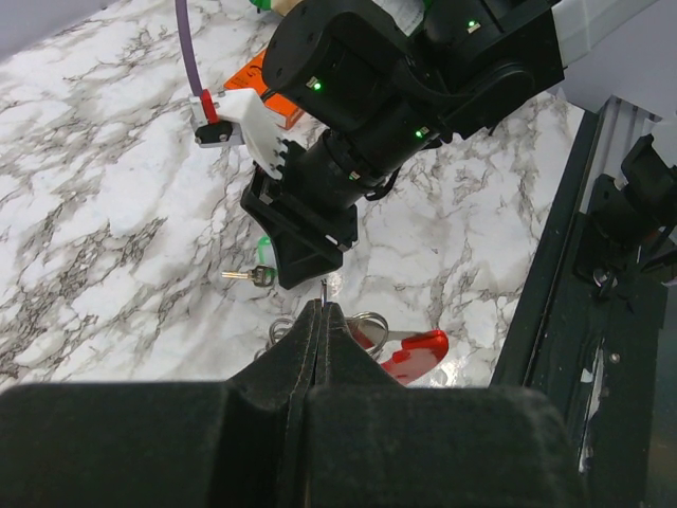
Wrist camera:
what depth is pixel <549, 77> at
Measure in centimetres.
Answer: 24
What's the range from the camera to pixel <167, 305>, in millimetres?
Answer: 396
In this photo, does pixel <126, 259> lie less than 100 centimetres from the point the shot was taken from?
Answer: yep
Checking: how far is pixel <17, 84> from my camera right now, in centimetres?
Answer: 51
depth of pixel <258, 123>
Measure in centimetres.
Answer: 31
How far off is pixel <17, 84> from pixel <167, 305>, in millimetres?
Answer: 370
